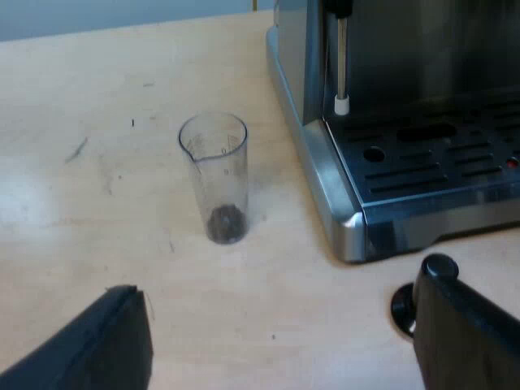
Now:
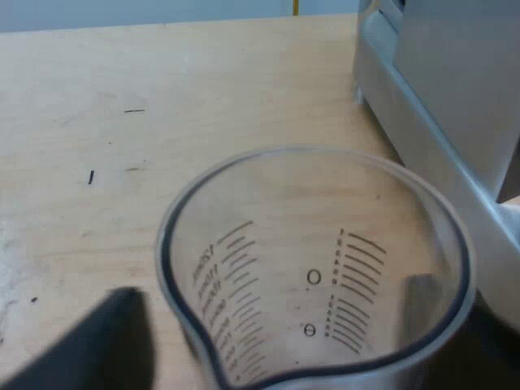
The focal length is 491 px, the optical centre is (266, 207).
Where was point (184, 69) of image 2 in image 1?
[173, 57]
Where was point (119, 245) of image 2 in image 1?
[152, 153]
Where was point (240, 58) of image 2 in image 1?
[206, 48]
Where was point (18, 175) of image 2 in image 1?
[95, 123]
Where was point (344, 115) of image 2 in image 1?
[262, 83]
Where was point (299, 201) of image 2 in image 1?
[215, 126]
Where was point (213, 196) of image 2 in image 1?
[190, 125]
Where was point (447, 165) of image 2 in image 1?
[292, 110]
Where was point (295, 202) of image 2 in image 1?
[214, 126]
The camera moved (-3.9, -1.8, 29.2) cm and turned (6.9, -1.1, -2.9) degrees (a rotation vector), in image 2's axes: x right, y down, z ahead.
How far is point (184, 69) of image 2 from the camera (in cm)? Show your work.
In image 1: (173, 57)
Lens distortion: small
With the camera's turn undone = (173, 57) rotated by (-6.9, 1.1, 2.9) degrees = (191, 116)
Shift in y = 116 - 69 = 47 px
Pixels from centre = 116 - 207 = -91 px
Depth = (focal length * move down - pixels from centre * move ahead) / shift = (491 * (-1.8) - (-91) * 29.2) / 47 = (-883.8 - (-2657.2)) / 47 = 1773.4 / 47 = 37.7 cm
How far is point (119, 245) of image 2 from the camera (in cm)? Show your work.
In image 1: (152, 153)
Lens distortion: small
With the camera's turn undone = (152, 153) rotated by (-6.9, 1.1, 2.9) degrees = (164, 207)
Shift in x = 164 - 119 = 45 px
Pixels from centre = 164 - 266 = -102 px
Depth = (focal length * move right - pixels from centre * move ahead) / shift = (491 * (-3.9) - (-102) * 29.2) / 45 = (-1914.9 - (-2978.4)) / 45 = 1063.5 / 45 = 23.6 cm
